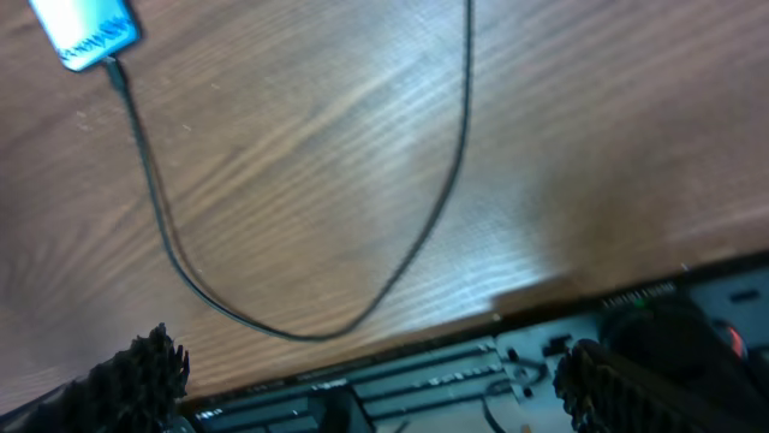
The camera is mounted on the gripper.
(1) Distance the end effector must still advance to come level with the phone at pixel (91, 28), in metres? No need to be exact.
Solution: 0.25
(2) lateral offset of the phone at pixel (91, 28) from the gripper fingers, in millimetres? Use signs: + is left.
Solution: 219
